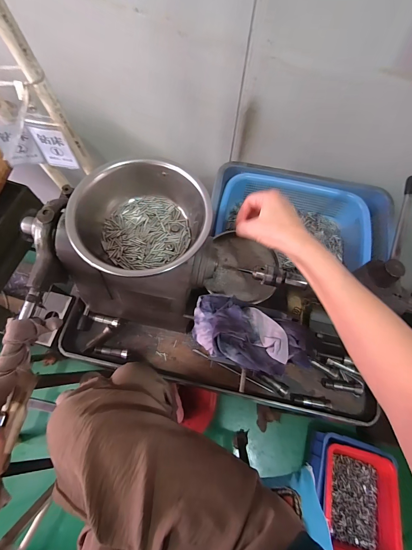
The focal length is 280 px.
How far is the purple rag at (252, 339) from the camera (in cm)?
41.4
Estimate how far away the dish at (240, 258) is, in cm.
51.7
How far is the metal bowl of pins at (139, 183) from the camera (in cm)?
38.3
